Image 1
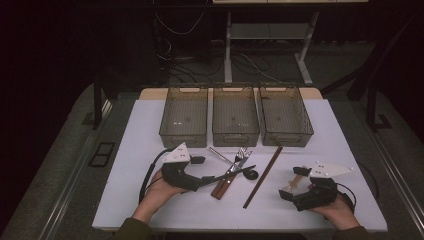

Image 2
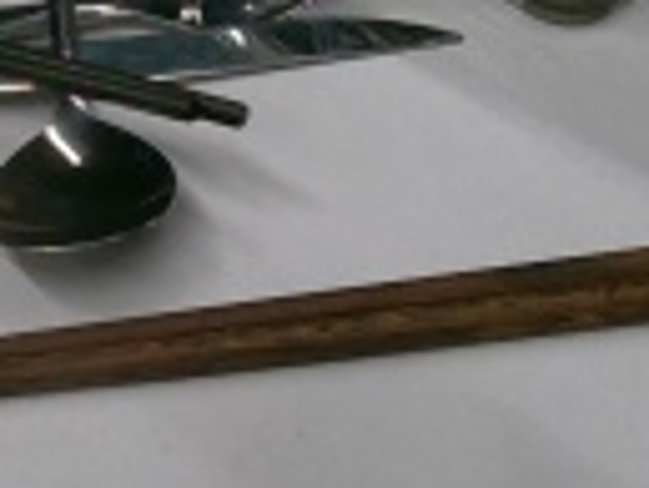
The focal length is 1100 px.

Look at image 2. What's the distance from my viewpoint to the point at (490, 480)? 6.6 inches
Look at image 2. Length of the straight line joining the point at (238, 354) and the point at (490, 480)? 1.7 inches
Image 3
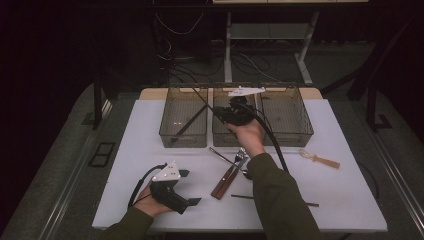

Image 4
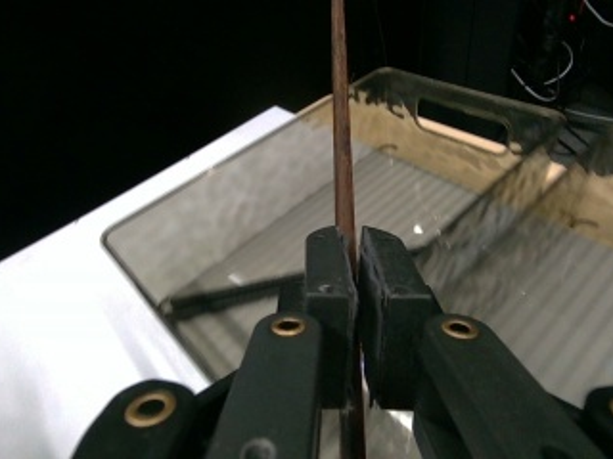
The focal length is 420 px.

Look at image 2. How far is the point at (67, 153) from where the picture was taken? 7.9 inches
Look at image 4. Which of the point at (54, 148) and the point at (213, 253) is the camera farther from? the point at (54, 148)
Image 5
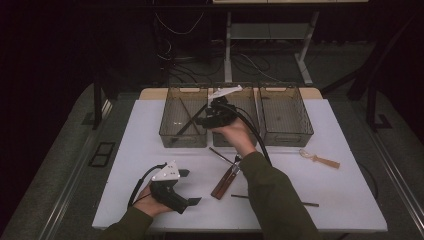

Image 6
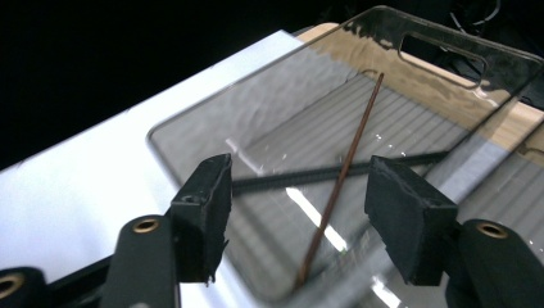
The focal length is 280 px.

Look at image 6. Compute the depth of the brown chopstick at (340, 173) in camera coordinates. 9.8 inches
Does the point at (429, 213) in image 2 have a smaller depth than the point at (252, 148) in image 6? yep
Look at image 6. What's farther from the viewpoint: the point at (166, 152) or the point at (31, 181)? the point at (31, 181)
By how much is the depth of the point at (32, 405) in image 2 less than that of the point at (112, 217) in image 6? 3.3 inches
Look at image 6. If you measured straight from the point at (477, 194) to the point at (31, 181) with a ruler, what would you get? 16.9 inches
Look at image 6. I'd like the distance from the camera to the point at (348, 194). 9.3 inches
